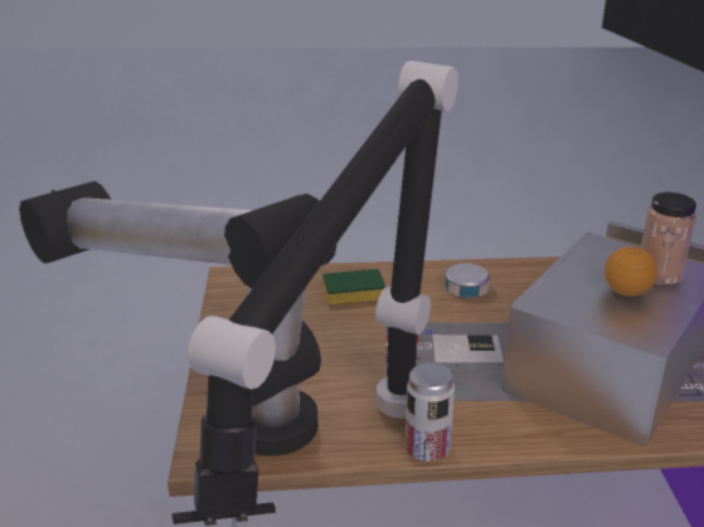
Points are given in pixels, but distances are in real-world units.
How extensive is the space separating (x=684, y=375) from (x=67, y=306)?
2.05m

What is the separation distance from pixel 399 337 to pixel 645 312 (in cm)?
37.3

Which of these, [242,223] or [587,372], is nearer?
[242,223]

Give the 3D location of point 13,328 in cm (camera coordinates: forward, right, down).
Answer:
(262.3, -104.6, 20.4)

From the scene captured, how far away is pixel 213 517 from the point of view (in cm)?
84.2

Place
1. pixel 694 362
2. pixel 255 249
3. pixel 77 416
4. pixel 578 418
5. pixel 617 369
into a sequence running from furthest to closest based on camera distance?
pixel 77 416
pixel 694 362
pixel 578 418
pixel 617 369
pixel 255 249

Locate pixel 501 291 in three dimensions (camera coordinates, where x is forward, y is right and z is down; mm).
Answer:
(1589, 291, 54)

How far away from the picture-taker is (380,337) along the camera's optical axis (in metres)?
1.45

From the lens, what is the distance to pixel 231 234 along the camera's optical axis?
103.7cm

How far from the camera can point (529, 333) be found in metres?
1.23

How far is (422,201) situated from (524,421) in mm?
386

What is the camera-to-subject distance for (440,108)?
108.2 centimetres

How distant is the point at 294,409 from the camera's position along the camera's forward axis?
119.6 centimetres

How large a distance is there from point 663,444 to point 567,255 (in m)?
0.35

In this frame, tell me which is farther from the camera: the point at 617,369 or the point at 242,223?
the point at 617,369

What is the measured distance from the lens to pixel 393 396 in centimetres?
124.6

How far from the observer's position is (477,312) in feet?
4.99

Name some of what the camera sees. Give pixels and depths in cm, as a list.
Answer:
- jar [669, 234]: 123.6 cm
- can [467, 281]: 155.4 cm
- sponge [353, 286]: 155.1 cm
